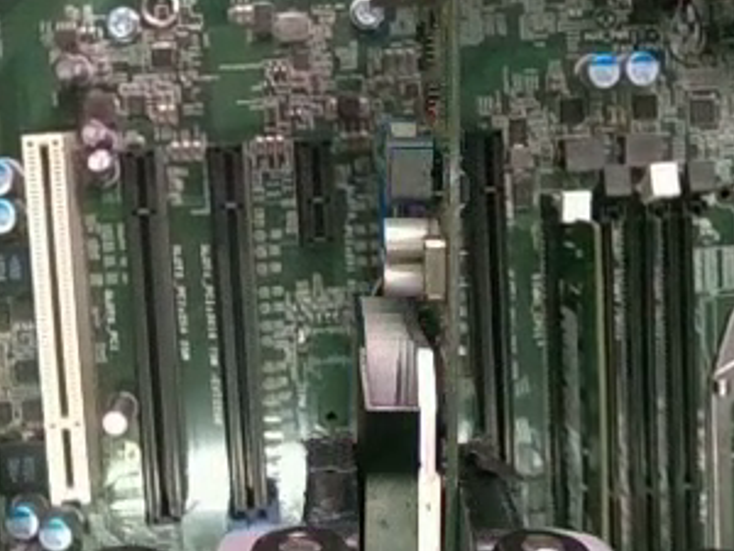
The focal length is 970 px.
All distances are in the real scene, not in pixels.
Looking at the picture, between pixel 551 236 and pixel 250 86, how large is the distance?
0.271 ft

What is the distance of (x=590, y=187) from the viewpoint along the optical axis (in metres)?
0.239

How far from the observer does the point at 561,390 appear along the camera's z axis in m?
0.247

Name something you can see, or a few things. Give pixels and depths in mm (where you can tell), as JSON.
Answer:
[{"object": "gpu", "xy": [395, 378]}, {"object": "motherboard", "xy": [189, 135], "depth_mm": 231}]

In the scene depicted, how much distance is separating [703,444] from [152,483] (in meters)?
0.139

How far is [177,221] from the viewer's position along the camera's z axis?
23.3 cm

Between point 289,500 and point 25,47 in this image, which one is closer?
point 25,47

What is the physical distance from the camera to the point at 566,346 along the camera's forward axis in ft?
0.804

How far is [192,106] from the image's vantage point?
0.230 m

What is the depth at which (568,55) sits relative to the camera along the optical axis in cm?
23.5

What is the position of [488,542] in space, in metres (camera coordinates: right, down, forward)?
(0.014, 0.031, 0.117)

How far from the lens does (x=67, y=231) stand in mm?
221

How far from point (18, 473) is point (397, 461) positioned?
0.458ft

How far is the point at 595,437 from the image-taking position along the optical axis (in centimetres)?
24.9

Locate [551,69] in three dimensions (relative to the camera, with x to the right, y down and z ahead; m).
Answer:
(0.046, -0.051, 0.235)

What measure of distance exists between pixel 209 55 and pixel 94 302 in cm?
6.6
